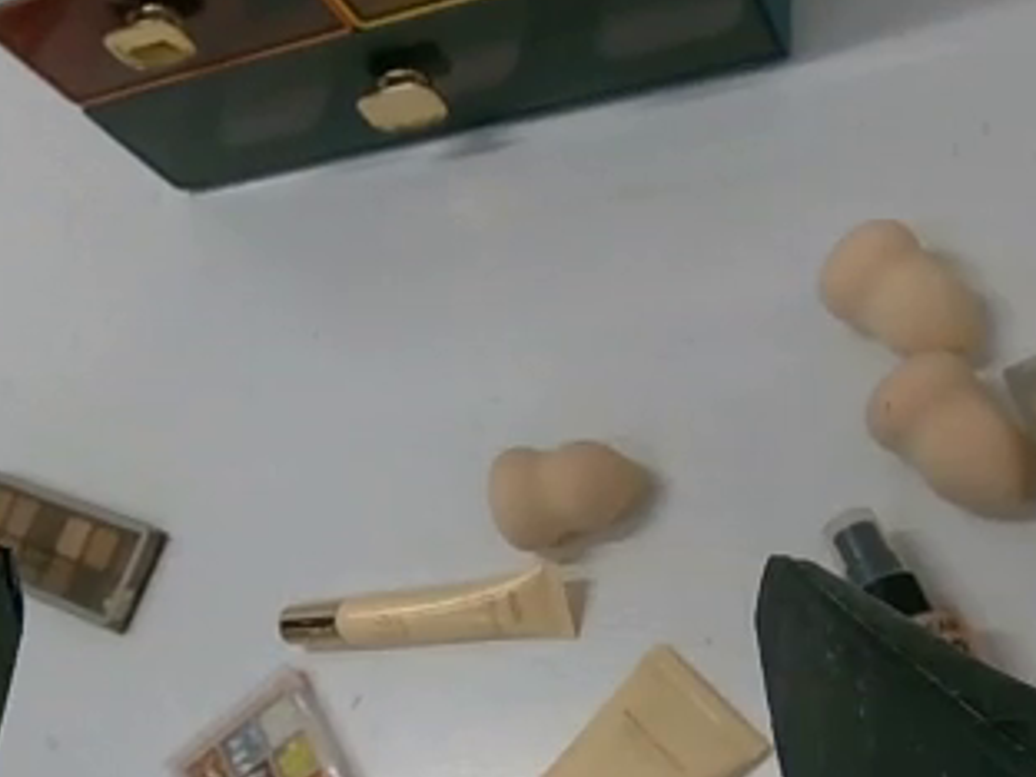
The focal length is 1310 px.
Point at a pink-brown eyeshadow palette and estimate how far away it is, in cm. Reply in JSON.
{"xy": [81, 556], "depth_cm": 62.5}
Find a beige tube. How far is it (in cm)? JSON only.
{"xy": [662, 748], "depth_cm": 44.9}
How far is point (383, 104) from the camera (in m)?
0.579
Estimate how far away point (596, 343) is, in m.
0.536
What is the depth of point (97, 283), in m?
0.709
